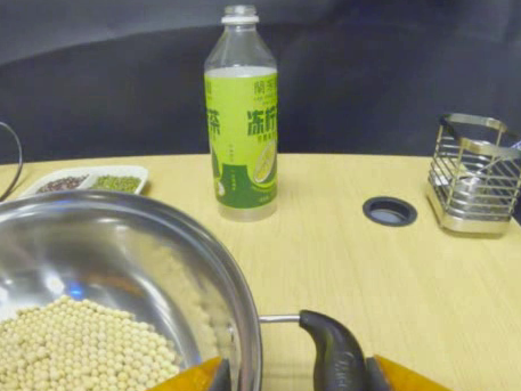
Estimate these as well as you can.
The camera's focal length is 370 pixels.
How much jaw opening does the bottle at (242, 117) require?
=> Around 61 mm
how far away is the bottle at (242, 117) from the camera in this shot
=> Around 287 mm
